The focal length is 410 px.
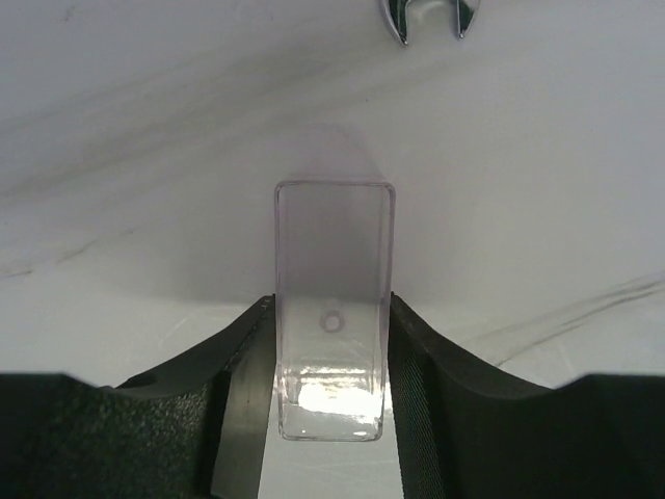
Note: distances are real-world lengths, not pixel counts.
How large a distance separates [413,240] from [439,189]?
0.81 inches

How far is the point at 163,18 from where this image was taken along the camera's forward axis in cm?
13.1

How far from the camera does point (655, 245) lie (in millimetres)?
150

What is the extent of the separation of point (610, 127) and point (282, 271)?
0.414ft

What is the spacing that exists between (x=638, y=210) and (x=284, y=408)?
0.503 ft

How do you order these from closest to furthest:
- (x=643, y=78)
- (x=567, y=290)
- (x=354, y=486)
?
(x=643, y=78)
(x=567, y=290)
(x=354, y=486)

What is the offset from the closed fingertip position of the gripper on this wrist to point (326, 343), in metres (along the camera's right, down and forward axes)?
(0.004, 0.018, 0.009)

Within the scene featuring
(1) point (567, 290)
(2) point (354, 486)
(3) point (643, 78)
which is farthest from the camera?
(2) point (354, 486)

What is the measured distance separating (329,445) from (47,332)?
0.126m

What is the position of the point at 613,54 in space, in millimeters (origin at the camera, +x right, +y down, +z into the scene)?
(92, -65, 132)

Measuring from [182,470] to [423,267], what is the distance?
0.111 metres

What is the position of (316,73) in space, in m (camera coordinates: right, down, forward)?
(-0.005, -0.059, 0.135)

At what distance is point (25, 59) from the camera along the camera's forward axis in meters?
0.135

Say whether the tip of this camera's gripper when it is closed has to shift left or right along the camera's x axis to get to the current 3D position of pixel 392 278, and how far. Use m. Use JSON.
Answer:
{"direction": "right", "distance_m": 0.029}

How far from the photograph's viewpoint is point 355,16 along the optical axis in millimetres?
130

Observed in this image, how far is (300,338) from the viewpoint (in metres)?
0.158

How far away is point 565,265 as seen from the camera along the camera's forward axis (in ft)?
0.499

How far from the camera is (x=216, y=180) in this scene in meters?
0.145

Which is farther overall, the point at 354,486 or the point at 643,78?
the point at 354,486

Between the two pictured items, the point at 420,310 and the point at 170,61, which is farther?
the point at 420,310

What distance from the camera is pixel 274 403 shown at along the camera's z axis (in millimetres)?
167

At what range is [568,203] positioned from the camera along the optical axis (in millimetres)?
146

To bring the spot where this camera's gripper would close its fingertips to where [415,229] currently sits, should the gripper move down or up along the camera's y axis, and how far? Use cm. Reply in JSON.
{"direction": "up", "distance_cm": 2.6}

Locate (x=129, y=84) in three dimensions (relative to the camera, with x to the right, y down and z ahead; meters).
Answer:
(-0.069, -0.057, 0.137)

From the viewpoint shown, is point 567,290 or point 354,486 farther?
point 354,486

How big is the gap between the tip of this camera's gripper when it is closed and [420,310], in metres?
0.041
